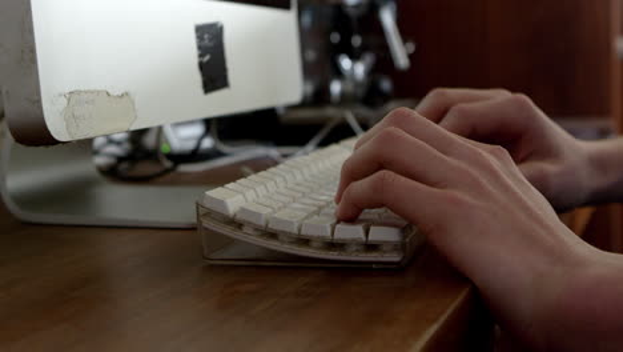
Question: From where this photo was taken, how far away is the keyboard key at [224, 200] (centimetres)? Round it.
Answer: 77

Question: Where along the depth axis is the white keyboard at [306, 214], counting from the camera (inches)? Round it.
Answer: 30

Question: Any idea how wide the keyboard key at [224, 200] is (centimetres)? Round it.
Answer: 2

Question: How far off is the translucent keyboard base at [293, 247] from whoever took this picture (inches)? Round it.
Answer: 30

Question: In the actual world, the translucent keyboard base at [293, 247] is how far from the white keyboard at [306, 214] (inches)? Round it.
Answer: 1

